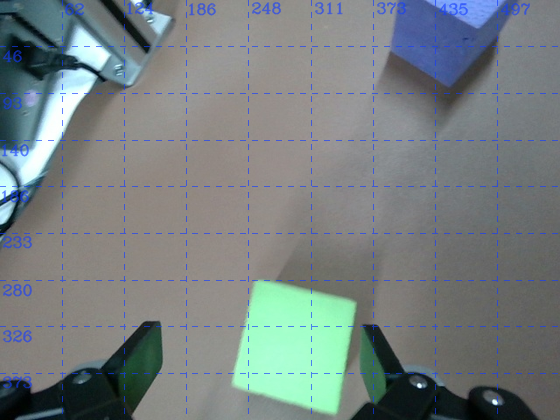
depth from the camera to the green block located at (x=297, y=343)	189 mm.
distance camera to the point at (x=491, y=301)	226 mm.
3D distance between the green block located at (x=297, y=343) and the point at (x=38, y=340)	246 mm.
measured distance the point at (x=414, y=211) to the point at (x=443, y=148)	55 mm.
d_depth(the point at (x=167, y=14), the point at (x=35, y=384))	57 mm.
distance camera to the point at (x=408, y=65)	275 mm.
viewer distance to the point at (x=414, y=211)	249 mm.
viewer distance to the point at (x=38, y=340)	292 mm.
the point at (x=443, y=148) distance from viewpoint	255 mm.
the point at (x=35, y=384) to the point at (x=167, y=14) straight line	362 mm.
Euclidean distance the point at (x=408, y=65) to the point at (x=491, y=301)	191 mm.
